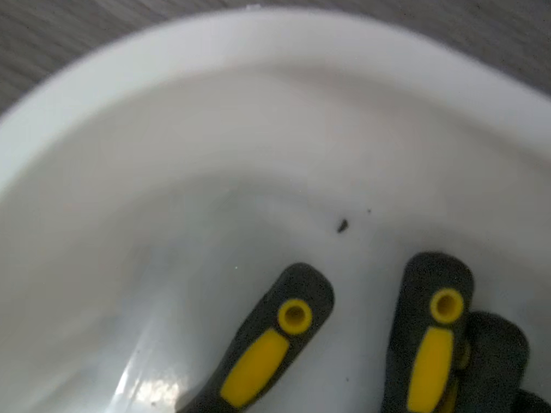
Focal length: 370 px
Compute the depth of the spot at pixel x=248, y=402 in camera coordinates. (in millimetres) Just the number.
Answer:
97
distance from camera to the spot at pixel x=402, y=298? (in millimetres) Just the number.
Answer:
96
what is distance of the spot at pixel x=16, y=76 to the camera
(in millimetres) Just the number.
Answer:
105
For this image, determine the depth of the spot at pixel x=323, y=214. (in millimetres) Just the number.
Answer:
103
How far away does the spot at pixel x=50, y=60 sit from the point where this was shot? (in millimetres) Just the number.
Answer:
105
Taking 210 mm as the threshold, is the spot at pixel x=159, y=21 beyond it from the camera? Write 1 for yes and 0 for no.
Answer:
0
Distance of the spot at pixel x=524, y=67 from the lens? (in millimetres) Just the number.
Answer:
106
